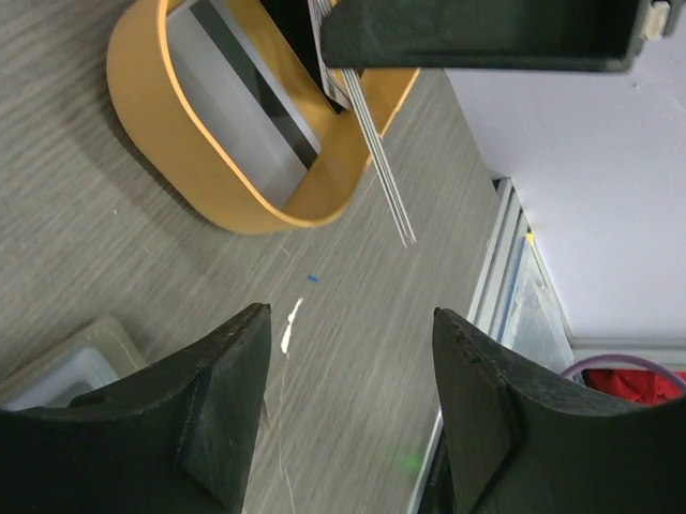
[request] Need depth of point (29, 215) from the camera. Reply in plain English.
[reply] Estimated at 144 mm.
[request] How much distance separates the camera from point (337, 495)? Reply in plain English.
[reply] About 238 mm.
[request] From where this photo was taken, how far away is point (428, 186)? Reply in plain English.
[reply] About 347 mm from the camera.
[request] I want to know how far point (493, 155) is from the camera. Reply in plain English.
[reply] Approximately 479 mm.
